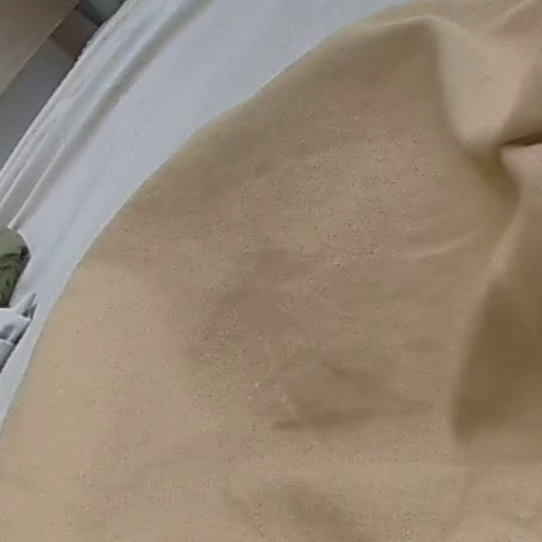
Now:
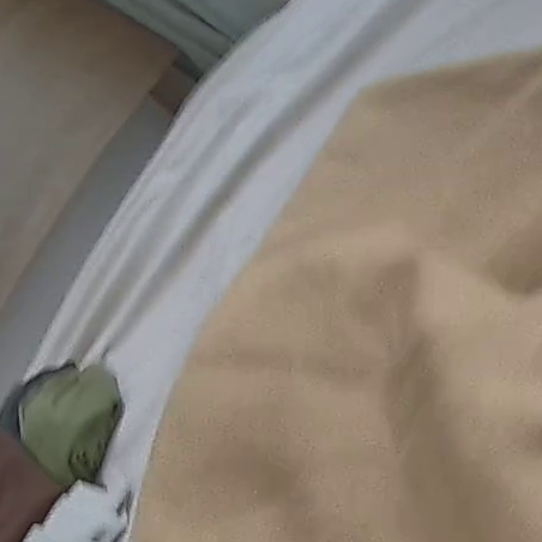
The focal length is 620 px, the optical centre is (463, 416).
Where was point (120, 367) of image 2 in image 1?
[25, 235]
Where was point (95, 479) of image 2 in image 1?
[4, 303]
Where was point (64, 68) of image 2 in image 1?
out of view
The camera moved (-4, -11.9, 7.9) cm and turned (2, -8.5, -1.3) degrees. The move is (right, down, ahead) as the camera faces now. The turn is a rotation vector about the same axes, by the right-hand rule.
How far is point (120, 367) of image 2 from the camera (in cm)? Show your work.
Match in image 1: (25, 235)
Lens distortion: too large to triangulate
Depth ≈ 47.1 cm
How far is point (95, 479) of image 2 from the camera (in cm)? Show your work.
Match in image 1: (4, 303)
Lens distortion: too large to triangulate
Depth ≈ 39.0 cm
